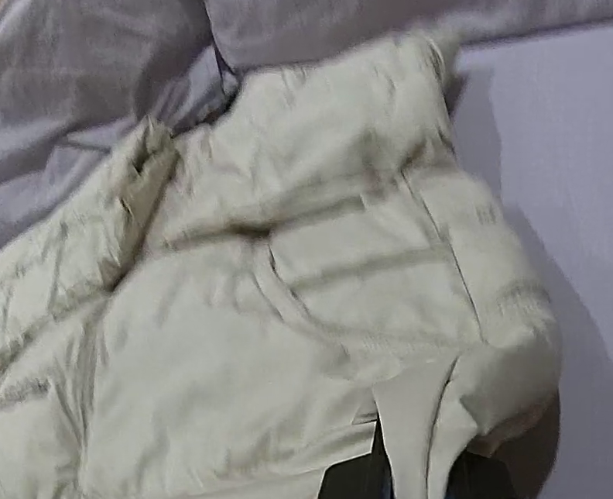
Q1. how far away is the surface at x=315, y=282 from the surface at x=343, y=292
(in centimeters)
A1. 1.8 centimeters

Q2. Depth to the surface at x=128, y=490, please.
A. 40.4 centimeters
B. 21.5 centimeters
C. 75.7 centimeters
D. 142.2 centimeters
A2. B.

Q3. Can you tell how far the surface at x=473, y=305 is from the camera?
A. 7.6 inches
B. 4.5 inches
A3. A.

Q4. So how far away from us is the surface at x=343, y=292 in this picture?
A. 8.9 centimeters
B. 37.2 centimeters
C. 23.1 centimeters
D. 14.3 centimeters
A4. C.

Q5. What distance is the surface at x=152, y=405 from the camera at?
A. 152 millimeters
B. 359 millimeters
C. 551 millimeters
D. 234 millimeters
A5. D.

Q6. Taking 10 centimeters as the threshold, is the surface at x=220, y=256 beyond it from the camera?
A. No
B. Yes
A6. B.

